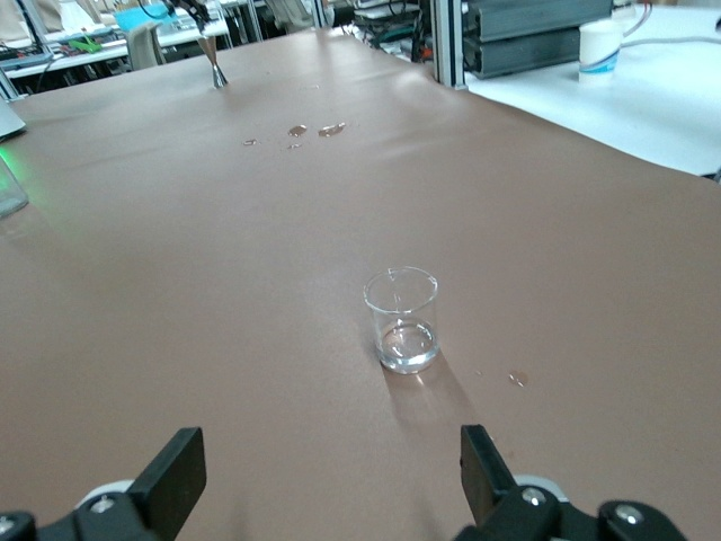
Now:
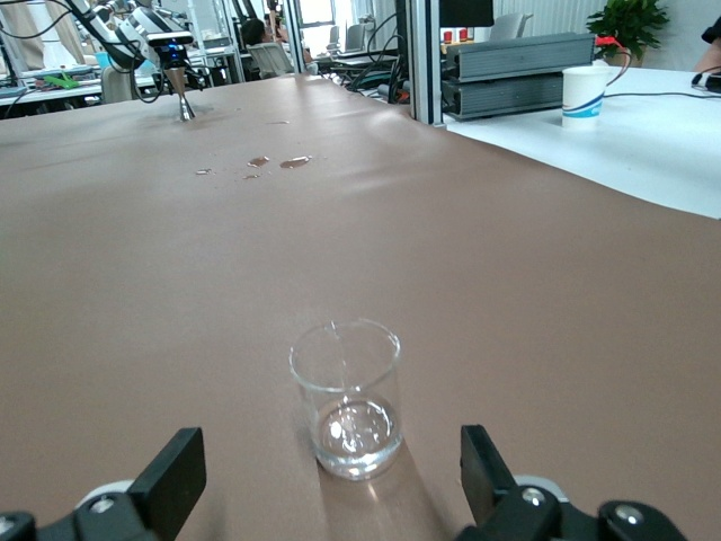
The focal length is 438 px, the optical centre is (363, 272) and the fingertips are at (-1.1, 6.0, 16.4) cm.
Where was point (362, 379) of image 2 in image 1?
[411, 306]
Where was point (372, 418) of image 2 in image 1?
[418, 335]
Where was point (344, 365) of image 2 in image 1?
[397, 299]
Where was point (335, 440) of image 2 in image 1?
[393, 349]
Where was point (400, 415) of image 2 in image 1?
[437, 333]
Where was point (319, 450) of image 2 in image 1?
[384, 354]
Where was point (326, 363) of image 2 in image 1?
[383, 299]
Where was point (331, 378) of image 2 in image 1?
[388, 308]
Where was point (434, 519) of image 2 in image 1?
[463, 397]
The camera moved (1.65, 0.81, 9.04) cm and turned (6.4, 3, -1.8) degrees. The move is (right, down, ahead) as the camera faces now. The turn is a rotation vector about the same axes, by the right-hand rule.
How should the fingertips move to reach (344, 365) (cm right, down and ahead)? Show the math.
In image 1: (397, 299)
Lens distortion: small
Corrected for the turn = (397, 299) rotated by (-6.4, -3, 1.8) degrees = (373, 349)
Shift in x = 373 - 344 = 29 px
Pixels from centre = 373 - 363 = 10 px
Depth = (focal length * move right - pixels from centre * move ahead) / shift = (438 * 1.65 - 10 * 9.04) / 29 = (722.7 - 90.4) / 29 = 632.3 / 29 = 21.8 cm
Right of the camera = (x - centre x) * depth / focal length = (344 - 363) * 21.8 / 438 = -0.9 cm
Down from the camera = (y - centre y) * depth / focal length = (365 - 272) * 21.8 / 438 = 4.6 cm
Offset = (right, down, depth) - fingertips = (-0.9, 4.6, 21.8) - (-1.1, 6.0, 16.4) = (0.2, -1.4, 5.4) cm
Is that point where the fingertips would close? no
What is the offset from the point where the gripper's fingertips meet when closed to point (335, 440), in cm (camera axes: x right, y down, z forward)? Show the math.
In image 1: (393, 349)
Lens distortion: small
Corrected for the turn = (393, 349) rotated by (-6.4, -3, 1.8) degrees = (367, 401)
Shift in y = 401 - 440 = -39 px
Pixels from centre = 401 - 272 = 129 px
Depth = (focal length * move down - pixels from centre * move ahead) / shift = (438 * 0.81 - 129 * 9.04) / (-39) = (354.78 - 1166.16) / (-39) = -811.38 / (-39) = 20.8 cm
Right of the camera = (x - centre x) * depth / focal length = (335 - 363) * 20.8 / 438 = -1.3 cm
Down from the camera = (y - centre y) * depth / focal length = (440 - 272) * 20.8 / 438 = 8.0 cm
Offset = (right, down, depth) - fingertips = (-1.3, 8.0, 20.8) - (-1.1, 6.0, 16.4) = (-0.2, 2.0, 4.4) cm
Is that point where the fingertips would close? no
